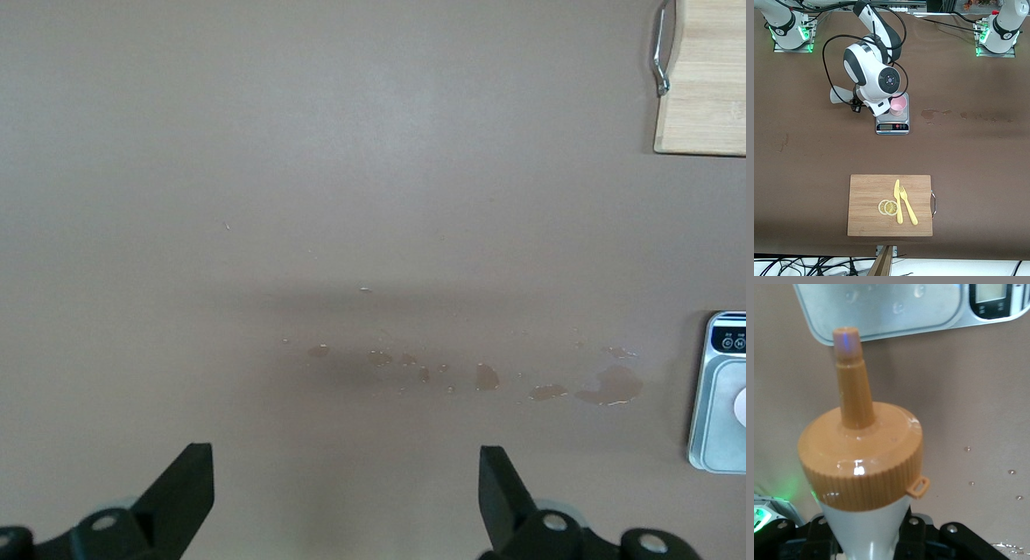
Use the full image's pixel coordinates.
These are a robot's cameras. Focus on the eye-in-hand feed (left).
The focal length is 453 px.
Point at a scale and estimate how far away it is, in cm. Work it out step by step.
Pixel: (717, 408)
Edges: (717, 312), (717, 472)
Apparent span = 472 - 312 = 160 px
Real span ≈ 19.5 cm
Depth = focal length * real span / apparent span = 453 * 19.5 / 160 = 55.2 cm
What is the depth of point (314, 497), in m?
0.598
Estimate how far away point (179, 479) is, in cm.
12.5
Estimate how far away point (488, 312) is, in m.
0.545
